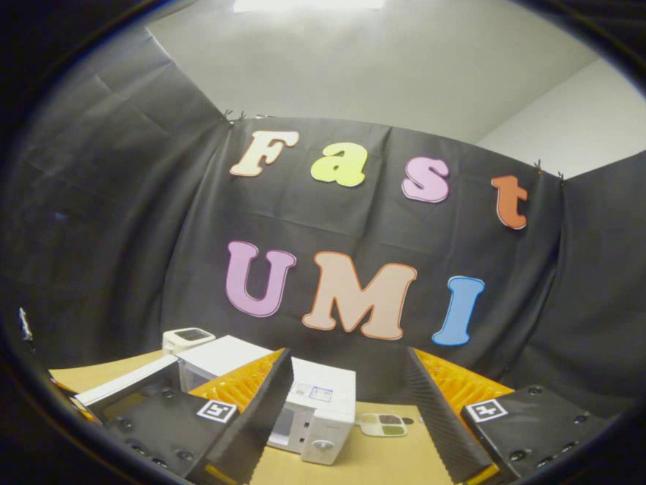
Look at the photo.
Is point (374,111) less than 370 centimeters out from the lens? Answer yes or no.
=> yes
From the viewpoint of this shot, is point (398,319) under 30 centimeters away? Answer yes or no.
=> no
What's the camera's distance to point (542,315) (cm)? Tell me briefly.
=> It's about 65.7 centimeters away.
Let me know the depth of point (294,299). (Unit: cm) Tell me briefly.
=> That's 87.9 centimeters.
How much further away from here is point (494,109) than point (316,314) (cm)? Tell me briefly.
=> Roughly 52.5 centimeters farther from the camera.
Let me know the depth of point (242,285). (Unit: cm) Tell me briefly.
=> Maybe 91.2 centimeters.
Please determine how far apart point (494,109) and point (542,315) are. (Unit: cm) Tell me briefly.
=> Best guess: 200.9 centimeters.
